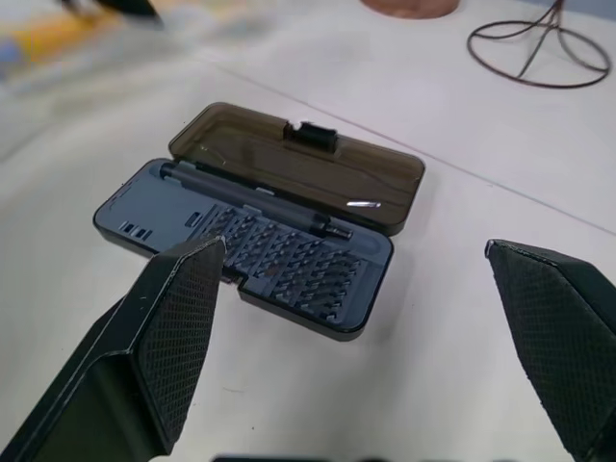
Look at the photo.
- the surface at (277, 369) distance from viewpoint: 8.6 in
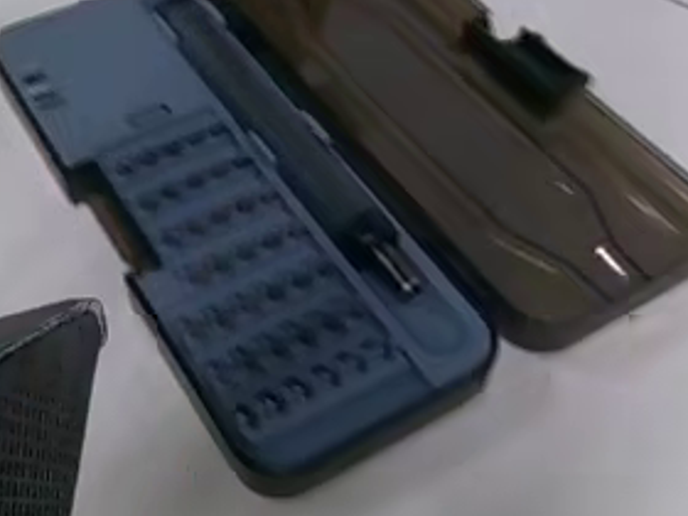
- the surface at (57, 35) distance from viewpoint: 12.8 in
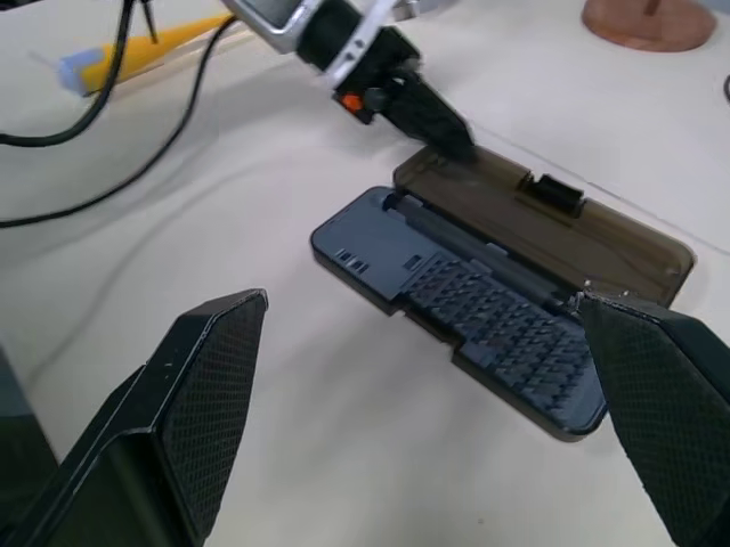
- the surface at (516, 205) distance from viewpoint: 12.9 in
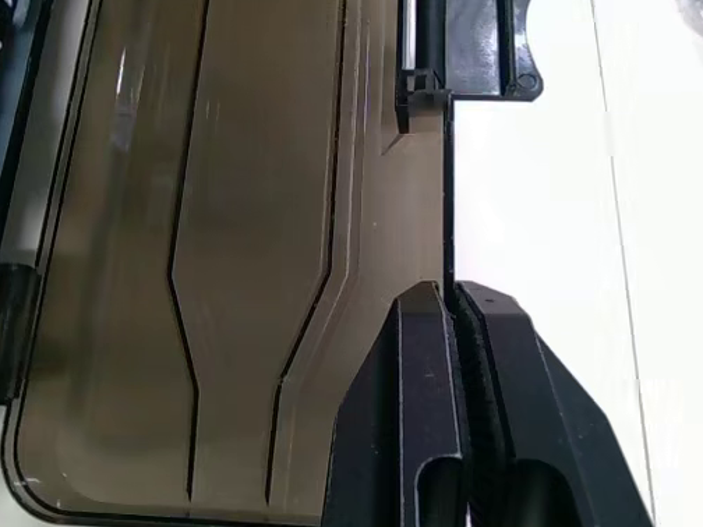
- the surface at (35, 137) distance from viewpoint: 5.2 in
